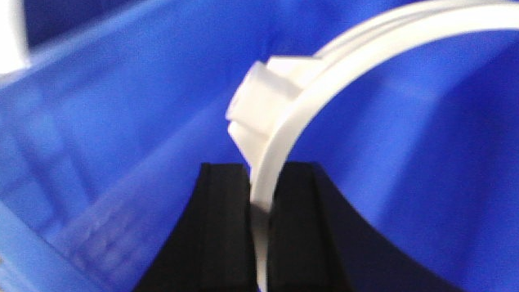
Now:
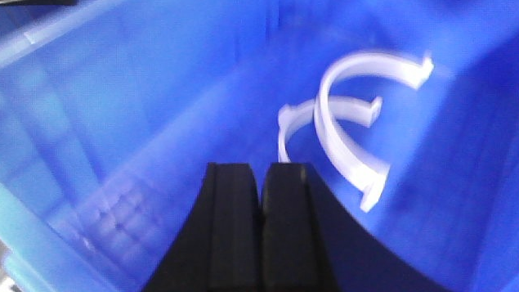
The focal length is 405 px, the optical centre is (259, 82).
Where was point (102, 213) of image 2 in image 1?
[92, 234]
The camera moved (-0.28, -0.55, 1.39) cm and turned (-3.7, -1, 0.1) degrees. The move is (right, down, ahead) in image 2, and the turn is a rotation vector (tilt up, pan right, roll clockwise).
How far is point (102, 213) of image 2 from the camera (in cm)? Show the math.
Same point in image 1: (92, 234)
Lens distortion: small
Without the rotation = (92, 234) rotated by (3.7, 1, -0.1) degrees = (104, 204)
Parallax in y = 204 - 213 = -9 px, too small to triangulate
Depth ≈ 34.0 cm
